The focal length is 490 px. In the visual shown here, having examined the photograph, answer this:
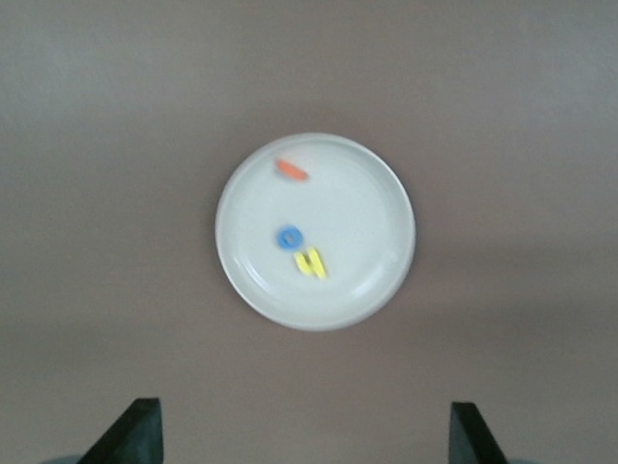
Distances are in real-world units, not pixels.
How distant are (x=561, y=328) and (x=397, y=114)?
303 millimetres

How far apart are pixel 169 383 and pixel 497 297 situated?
1.220 feet

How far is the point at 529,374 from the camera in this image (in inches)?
21.31

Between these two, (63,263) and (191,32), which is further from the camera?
(63,263)

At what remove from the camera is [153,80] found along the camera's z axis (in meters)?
0.49

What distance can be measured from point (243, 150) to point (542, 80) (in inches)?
12.42

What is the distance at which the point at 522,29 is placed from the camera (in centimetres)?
48.1

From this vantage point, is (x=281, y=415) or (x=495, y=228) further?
(x=281, y=415)

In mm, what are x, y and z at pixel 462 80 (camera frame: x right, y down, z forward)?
(157, -154, 489)

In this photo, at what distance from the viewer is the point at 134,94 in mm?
493

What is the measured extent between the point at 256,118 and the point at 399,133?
0.15 meters

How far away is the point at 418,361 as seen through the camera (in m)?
0.54

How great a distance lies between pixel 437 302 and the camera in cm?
52.8

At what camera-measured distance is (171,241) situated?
0.52 m

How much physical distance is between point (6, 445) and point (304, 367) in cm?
33.8

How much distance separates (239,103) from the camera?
49.4 centimetres

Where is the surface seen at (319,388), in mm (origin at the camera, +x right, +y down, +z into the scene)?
(12, 174, 545)

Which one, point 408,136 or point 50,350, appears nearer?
point 408,136

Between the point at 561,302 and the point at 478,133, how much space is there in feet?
0.69

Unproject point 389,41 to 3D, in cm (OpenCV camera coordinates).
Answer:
(8.0, -19.0, 48.3)

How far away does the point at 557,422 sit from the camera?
1.808 ft

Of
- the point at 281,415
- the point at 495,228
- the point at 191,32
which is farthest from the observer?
the point at 281,415

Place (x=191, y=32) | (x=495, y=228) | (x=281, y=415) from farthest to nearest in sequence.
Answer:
(x=281, y=415) > (x=495, y=228) > (x=191, y=32)
